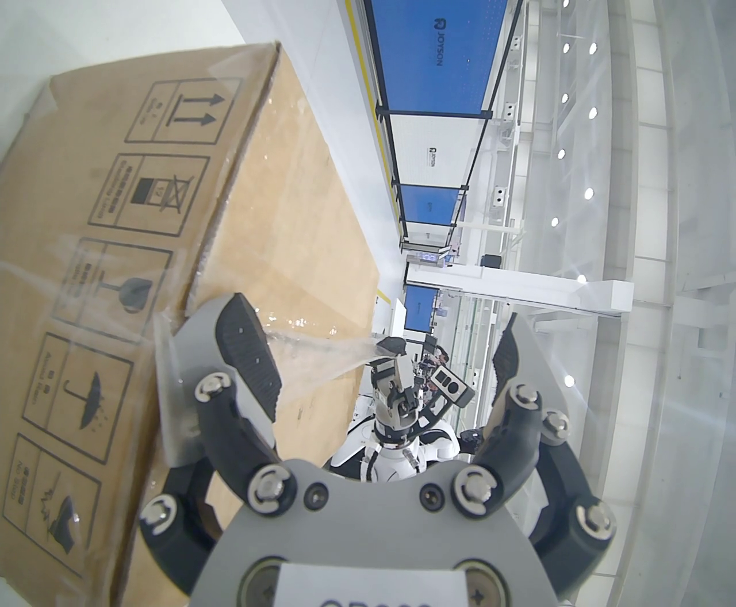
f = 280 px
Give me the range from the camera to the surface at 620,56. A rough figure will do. 4.1 meters
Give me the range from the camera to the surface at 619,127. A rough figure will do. 4.3 meters
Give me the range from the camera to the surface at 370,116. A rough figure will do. 2.6 meters
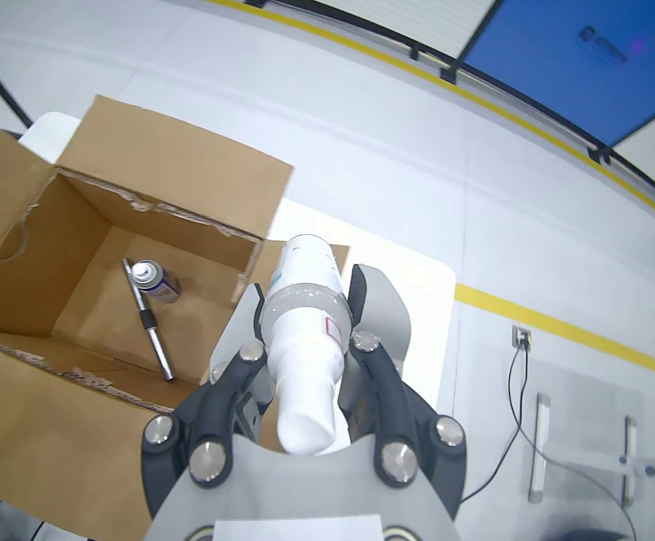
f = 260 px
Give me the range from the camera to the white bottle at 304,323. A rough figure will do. 0.1 meters
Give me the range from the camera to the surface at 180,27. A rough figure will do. 1.5 meters
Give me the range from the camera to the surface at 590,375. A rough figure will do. 1.4 meters
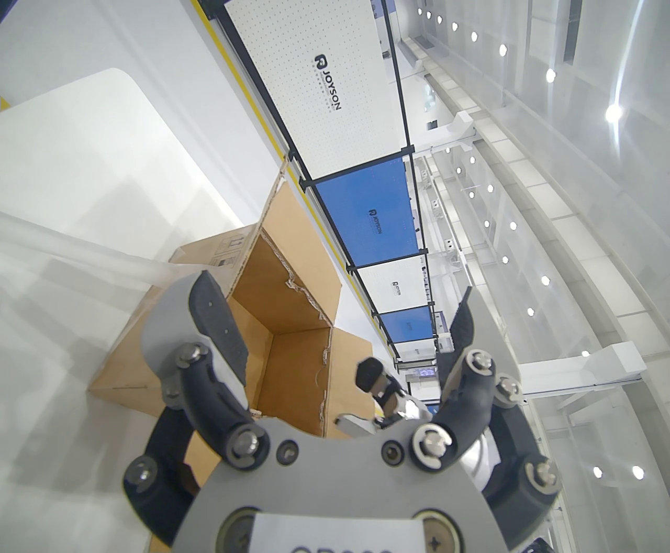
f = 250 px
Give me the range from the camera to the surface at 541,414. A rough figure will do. 5.3 meters
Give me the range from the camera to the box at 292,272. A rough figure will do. 0.4 meters
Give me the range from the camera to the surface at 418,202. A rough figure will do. 2.8 meters
